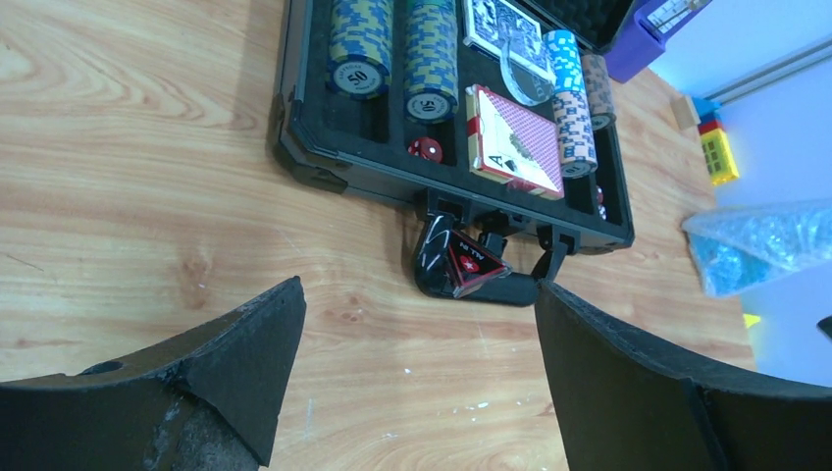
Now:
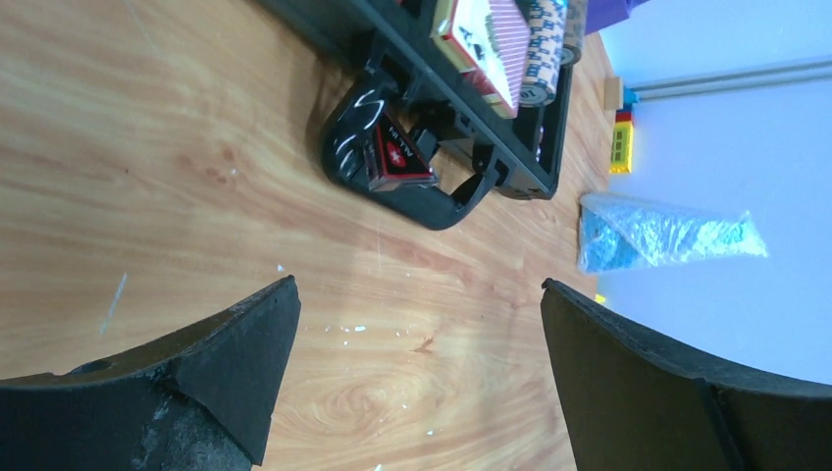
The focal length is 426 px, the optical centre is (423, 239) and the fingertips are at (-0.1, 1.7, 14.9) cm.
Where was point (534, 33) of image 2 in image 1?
[561, 122]
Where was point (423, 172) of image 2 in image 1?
[497, 267]
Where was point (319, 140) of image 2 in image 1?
[411, 268]
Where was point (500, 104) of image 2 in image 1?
[546, 192]
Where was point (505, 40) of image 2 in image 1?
[533, 144]
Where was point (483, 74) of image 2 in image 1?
[520, 179]
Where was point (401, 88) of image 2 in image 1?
[458, 216]
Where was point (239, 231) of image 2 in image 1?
[373, 351]
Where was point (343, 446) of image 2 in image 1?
out of view
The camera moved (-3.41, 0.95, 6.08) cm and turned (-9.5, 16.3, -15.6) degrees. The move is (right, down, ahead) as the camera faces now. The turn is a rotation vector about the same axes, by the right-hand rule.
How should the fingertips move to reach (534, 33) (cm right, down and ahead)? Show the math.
Match in image 1: (561, 122)
Lens distortion: small
With the camera's turn undone = (561, 122) rotated by (9.5, -16.3, 15.6) degrees = (476, 78)
Parallax in x = 476 − 534 = -58 px
Pixels from centre = 476 − 423 = 53 px
Depth = (focal length × move right − pixels from centre × move ahead) / parallax = (426 × (-3.41) − 53 × 6.08) / (-58) = (-1452.66 − 322.24) / (-58) = -1774.9 / (-58) = 30.6 cm
Right of the camera ≈ 8.0 cm
Down from the camera ≈ -14.9 cm
Offset = (right, down, depth) − fingertips = (8.0, -14.9, 30.6) − (-0.1, 1.7, 14.9) = (8.1, -16.6, 15.7) cm
Between the fingers? no
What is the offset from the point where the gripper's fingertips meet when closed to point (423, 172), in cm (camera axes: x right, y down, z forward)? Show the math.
Match in image 1: (497, 267)
Lens distortion: small
With the camera's turn undone = (497, 267) rotated by (9.5, -16.3, 15.6) degrees = (376, 199)
Parallax in x = 376 − 423 = -47 px
Pixels from centre = 376 − 423 = -47 px
Depth = (focal length × move right − pixels from centre × move ahead) / parallax = (426 × (-3.41) − (-47) × 6.08) / (-47) = (-1452.66 − (-285.76)) / (-47) = -1166.9 / (-47) = 24.8 cm
Right of the camera = (x − centre x) × depth / focal length = (423 − 423) × 24.8 / 426 = 0.0 cm
Down from the camera = (y − centre y) × depth / focal length = (172 − 239) × 24.8 / 426 = -3.9 cm
Offset = (right, down, depth) − fingertips = (0.0, -3.9, 24.8) − (-0.1, 1.7, 14.9) = (0.1, -5.6, 9.9) cm
Between the fingers? no
